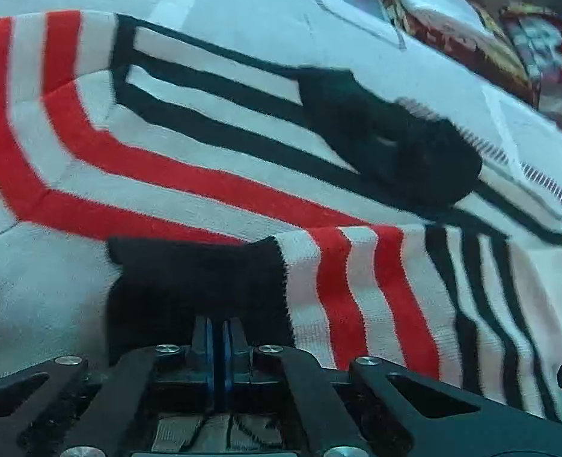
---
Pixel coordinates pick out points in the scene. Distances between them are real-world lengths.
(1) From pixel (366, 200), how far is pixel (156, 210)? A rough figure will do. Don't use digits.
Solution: One hundred eighteen millimetres.
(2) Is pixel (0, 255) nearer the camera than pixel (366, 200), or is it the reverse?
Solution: Pixel (0, 255).
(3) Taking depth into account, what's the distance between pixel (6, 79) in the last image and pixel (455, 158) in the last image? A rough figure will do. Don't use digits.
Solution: Two hundred ninety-one millimetres.
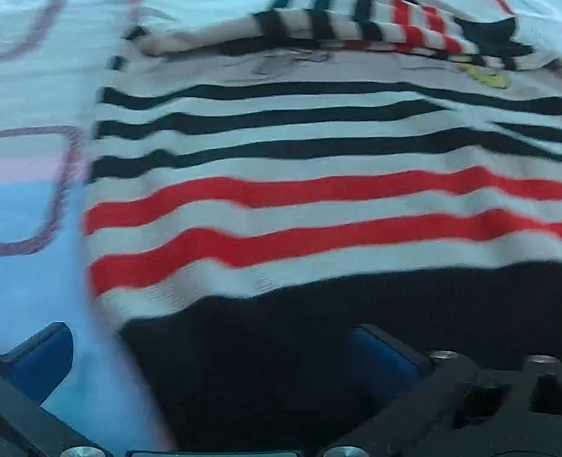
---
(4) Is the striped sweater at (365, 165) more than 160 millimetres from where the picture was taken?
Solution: Yep.
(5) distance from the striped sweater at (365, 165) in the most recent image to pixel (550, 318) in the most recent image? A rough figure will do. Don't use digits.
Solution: One hundred twenty-eight millimetres.
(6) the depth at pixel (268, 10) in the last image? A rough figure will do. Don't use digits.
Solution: Three hundred four millimetres.
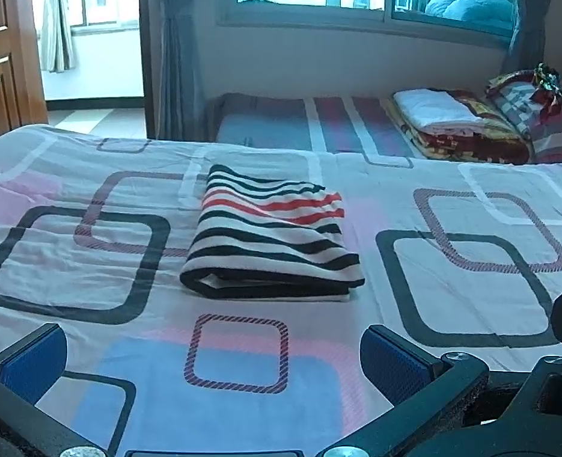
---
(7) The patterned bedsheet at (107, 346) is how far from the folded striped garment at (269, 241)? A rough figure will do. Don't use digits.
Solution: Two hundred fifty-nine millimetres.
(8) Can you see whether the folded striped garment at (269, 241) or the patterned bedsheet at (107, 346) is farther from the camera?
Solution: The folded striped garment.
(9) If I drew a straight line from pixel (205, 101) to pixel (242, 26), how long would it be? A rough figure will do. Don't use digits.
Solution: Four hundred thirty-eight millimetres.
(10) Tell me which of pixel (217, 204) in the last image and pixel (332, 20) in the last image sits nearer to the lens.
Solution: Pixel (217, 204) in the last image.
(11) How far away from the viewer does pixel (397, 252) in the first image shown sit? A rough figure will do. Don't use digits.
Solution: Two hundred twelve millimetres.
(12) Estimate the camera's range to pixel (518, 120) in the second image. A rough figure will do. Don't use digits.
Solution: Three hundred five millimetres.
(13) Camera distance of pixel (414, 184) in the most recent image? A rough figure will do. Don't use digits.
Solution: Eight hundred fifty-seven millimetres.
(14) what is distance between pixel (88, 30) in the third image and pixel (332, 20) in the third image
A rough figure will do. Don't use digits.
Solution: Two thousand three hundred nineteen millimetres.
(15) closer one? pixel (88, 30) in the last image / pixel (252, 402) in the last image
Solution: Pixel (252, 402) in the last image.
